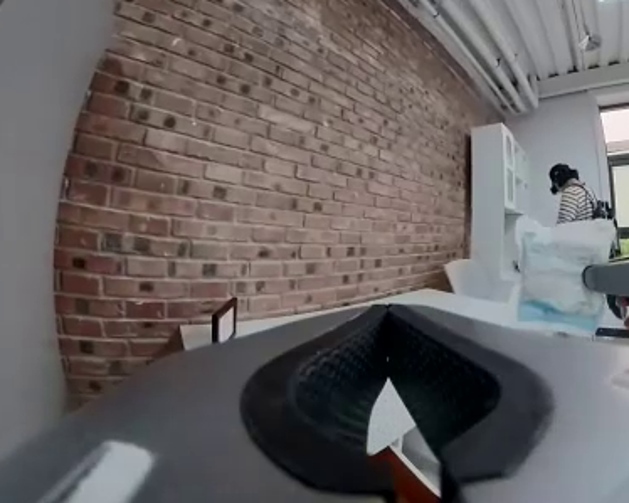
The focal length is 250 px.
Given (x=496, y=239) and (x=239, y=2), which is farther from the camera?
(x=496, y=239)

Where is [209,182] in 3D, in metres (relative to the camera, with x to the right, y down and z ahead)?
(-0.328, -0.196, 0.768)

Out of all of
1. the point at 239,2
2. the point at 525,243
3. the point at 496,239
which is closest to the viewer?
the point at 525,243

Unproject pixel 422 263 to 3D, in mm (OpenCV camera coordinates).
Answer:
(637, 92, 1445)

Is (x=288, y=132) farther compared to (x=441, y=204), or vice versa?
(x=441, y=204)

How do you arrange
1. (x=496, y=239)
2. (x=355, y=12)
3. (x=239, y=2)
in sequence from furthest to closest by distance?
(x=496, y=239) > (x=355, y=12) > (x=239, y=2)

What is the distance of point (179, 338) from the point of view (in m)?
0.786

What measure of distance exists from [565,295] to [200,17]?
1.116 m

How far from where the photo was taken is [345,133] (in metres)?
1.006

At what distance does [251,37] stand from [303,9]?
12.31 inches

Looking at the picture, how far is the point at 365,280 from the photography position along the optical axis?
1.188 metres

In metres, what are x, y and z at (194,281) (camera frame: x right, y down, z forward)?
(-0.362, 0.100, 0.793)

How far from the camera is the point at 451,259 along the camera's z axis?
1.657 metres

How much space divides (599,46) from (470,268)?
204.6 cm

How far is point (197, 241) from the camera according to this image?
30.76 inches

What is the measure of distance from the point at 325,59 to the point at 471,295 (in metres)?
1.512

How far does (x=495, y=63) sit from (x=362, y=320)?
2.447m

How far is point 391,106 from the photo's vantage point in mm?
1133

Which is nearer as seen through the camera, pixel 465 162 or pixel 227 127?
pixel 227 127

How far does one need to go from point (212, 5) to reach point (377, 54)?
2.764 ft

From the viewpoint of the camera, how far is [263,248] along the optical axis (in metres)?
0.899

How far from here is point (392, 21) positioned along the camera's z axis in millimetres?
1047

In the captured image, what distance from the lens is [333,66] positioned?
913 mm
